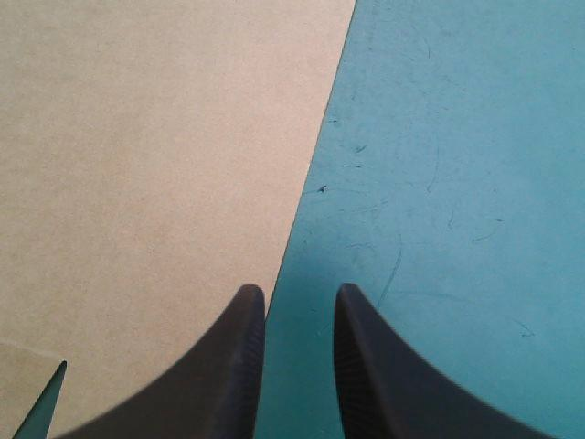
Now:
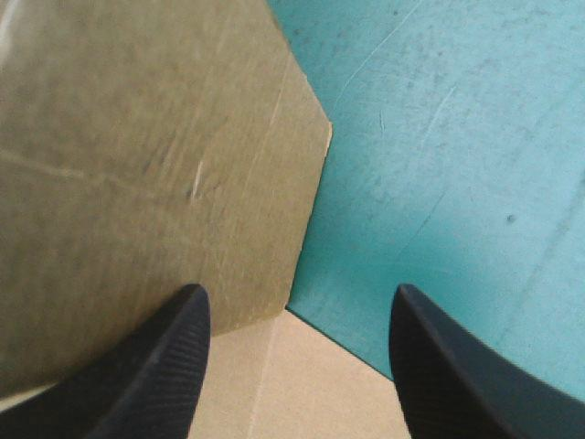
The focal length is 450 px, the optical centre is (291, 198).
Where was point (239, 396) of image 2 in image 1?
[190, 91]
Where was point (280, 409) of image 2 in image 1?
[227, 91]
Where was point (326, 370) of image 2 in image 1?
[260, 50]
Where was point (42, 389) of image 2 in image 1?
on the gripper
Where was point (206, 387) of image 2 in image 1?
[157, 93]
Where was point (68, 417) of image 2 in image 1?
on the gripper
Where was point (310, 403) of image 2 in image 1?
[252, 79]
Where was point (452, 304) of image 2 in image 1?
out of view
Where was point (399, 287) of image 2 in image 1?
on the gripper
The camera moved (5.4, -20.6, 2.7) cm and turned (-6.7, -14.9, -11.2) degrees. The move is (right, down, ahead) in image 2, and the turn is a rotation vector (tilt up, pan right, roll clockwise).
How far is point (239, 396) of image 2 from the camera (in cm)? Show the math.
Same point in image 1: (190, 91)
Lens distortion: small
Corrected for the turn = (190, 91) rotated by (6.7, 14.9, 11.2) degrees = (335, 29)
Parallax in y = 29 − 396 = -367 px
Pixels from centre = 29 − 198 = -169 px
Depth = (focal length × move down − pixels from centre × move ahead) ÷ parallax = (450 × (-20.6) − (-169) × 2.7) ÷ (-367) = (-9270 − (-456.3)) ÷ (-367) = -8813.7 ÷ (-367) = 24.0 cm
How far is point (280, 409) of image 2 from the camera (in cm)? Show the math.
Same point in image 1: (227, 91)
Lens distortion: small
Corrected for the turn = (227, 91) rotated by (6.7, 14.9, 11.2) degrees = (372, 34)
Parallax in y = 34 − 409 = -375 px
Pixels from centre = 34 − 198 = -164 px
Depth = (focal length × move down − pixels from centre × move ahead) ÷ parallax = (450 × (-20.6) − (-164) × 2.7) ÷ (-375) = (-9270 − (-442.8)) ÷ (-375) = -8827.2 ÷ (-375) = 23.5 cm
